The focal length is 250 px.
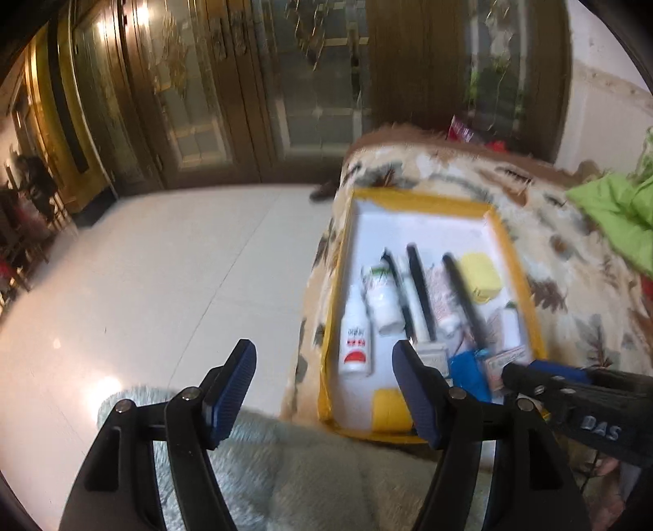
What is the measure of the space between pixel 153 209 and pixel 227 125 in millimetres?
802

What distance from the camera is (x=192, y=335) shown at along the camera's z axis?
75.4 cm

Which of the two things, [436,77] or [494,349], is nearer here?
[494,349]

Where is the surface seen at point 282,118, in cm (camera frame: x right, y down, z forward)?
(-20.9, -78.3, 106.3)

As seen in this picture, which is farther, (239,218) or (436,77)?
(239,218)

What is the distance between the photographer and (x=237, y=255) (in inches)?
39.07

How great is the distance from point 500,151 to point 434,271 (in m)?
0.578

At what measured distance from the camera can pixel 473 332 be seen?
21.4cm

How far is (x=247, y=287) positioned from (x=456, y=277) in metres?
0.742

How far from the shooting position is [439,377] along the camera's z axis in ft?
0.265

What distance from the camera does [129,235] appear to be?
1.246m

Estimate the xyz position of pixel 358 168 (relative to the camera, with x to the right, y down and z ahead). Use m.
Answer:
(0.079, -0.249, 0.542)

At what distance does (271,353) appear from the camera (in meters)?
0.697

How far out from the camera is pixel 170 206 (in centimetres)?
138.3

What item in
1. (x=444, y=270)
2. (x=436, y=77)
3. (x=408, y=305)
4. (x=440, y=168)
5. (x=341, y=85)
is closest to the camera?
(x=408, y=305)

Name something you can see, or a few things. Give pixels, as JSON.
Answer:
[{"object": "pale fluffy cloth", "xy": [306, 482]}]

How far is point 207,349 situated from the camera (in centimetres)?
71.6

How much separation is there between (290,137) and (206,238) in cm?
65.5
